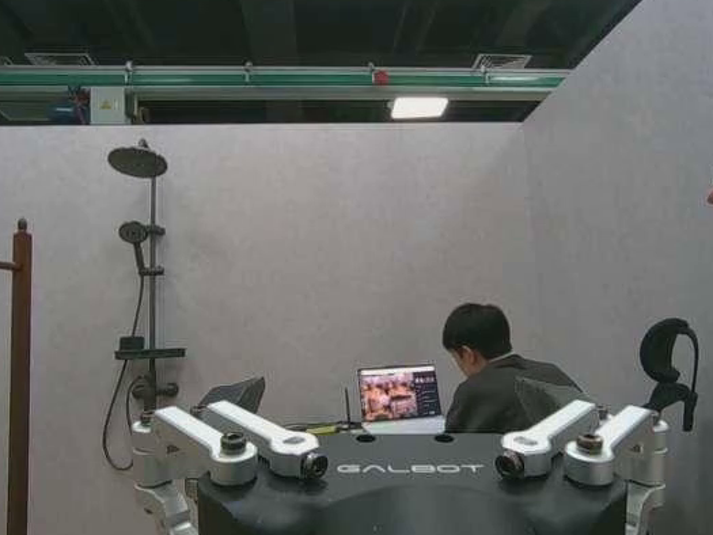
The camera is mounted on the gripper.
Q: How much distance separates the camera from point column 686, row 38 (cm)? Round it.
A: roughly 152 cm
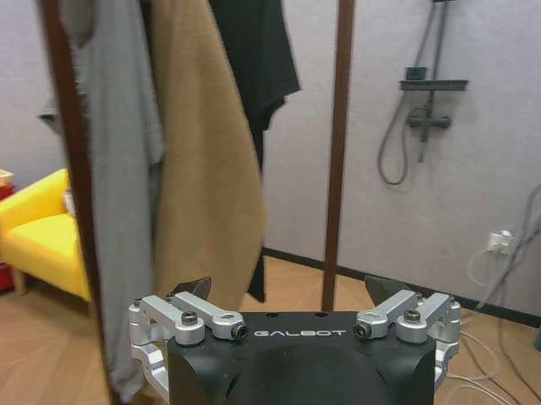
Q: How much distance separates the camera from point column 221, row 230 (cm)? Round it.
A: roughly 50 cm
